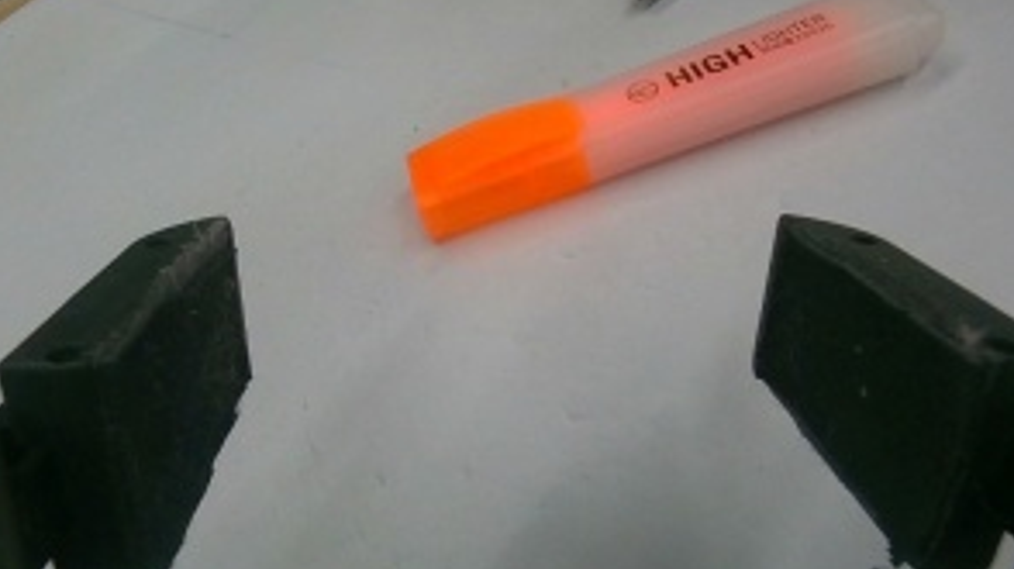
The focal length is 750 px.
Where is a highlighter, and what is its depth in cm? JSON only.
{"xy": [853, 39], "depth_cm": 16.1}
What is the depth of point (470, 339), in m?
0.158
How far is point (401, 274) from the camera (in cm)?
17.5
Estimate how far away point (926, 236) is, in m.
0.142
